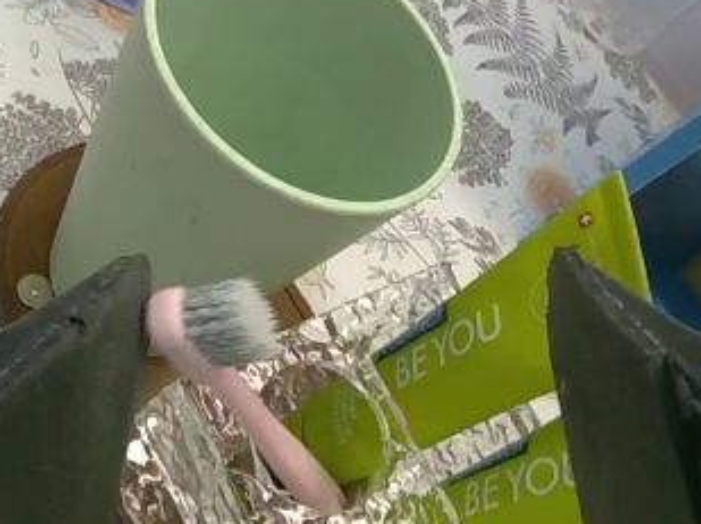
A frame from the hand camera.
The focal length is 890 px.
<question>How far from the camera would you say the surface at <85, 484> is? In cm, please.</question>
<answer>11.9cm</answer>
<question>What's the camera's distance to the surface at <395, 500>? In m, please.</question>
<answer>0.229m</answer>
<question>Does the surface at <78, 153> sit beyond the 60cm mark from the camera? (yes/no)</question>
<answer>no</answer>
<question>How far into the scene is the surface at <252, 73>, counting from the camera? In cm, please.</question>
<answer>26.7cm</answer>
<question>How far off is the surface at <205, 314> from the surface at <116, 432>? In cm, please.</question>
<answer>2.7cm</answer>
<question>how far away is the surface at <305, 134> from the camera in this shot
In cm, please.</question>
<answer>27.1cm</answer>
